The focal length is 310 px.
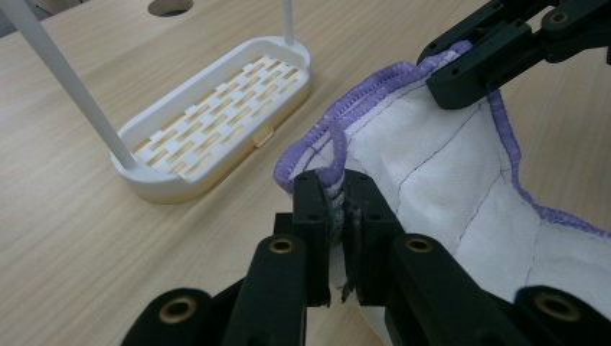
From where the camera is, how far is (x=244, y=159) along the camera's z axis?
219mm

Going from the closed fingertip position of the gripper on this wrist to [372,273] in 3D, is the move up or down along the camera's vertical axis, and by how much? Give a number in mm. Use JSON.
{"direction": "down", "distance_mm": 17}

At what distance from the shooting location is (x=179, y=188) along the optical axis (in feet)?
0.617

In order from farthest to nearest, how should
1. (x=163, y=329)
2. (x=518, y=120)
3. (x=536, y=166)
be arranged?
(x=518, y=120) > (x=536, y=166) > (x=163, y=329)

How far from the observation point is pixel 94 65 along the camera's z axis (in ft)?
0.928

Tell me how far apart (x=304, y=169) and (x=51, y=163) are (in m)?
0.206

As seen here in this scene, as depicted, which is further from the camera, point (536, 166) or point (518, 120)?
point (518, 120)

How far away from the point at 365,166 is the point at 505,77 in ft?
0.200

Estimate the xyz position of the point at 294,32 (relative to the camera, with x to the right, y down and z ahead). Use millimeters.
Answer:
(-11, -141, 312)

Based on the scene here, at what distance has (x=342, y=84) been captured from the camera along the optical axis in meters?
0.267

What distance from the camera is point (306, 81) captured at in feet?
0.804

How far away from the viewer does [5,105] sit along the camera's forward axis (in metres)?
0.251

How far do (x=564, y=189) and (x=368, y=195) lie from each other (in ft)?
0.639

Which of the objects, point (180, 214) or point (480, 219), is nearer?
point (480, 219)

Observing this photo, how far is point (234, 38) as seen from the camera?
30.7 centimetres

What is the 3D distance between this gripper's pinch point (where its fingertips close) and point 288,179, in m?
0.016

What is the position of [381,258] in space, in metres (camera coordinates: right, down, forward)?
(0.018, 0.021, 0.076)

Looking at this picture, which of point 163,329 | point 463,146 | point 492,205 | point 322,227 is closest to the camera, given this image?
point 163,329

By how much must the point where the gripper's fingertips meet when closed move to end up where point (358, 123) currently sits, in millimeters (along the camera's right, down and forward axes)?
(12, -28, 16)

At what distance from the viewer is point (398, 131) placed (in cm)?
13.3

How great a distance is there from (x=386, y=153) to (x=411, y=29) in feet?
0.797

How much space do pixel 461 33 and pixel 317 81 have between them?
0.147 metres

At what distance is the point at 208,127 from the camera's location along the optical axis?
22.2cm

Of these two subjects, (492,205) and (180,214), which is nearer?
(492,205)

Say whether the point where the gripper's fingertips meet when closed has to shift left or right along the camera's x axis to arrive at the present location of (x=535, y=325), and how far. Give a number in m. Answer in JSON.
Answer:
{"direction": "right", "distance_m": 0.028}

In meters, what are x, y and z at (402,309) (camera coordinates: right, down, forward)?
(0.021, 0.030, 0.068)

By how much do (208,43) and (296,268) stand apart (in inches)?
11.60
